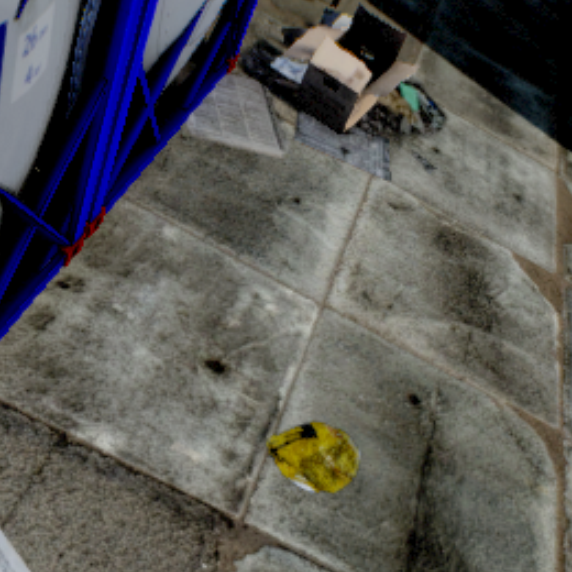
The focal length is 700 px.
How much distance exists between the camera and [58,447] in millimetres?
3305

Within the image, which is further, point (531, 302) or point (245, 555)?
point (531, 302)

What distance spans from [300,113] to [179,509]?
168 inches

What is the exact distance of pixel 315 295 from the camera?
4.95 metres

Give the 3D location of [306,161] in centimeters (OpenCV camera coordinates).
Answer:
(16, -98, 614)

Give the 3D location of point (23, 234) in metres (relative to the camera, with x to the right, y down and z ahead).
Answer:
(-1.27, -0.23, 3.40)

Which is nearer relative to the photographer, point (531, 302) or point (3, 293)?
point (3, 293)

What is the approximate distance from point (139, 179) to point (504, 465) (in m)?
3.14

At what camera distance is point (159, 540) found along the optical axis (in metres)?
3.18

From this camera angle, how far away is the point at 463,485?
427 centimetres

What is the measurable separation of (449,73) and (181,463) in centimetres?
668

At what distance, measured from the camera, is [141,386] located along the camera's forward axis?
3.78 meters

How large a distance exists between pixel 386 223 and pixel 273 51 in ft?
7.72

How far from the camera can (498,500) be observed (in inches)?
169

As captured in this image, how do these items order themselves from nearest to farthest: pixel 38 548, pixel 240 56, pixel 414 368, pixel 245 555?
pixel 38 548 → pixel 245 555 → pixel 414 368 → pixel 240 56

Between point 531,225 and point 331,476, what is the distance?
411 centimetres

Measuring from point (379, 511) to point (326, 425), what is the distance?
1.95ft

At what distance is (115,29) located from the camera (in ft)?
11.0

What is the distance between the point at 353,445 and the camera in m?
4.12

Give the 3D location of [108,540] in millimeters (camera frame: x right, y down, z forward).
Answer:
(-823, 1182, 3073)

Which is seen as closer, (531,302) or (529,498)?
(529,498)

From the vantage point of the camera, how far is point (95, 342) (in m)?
3.87

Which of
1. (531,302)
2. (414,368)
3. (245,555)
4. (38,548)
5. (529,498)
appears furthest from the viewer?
(531,302)
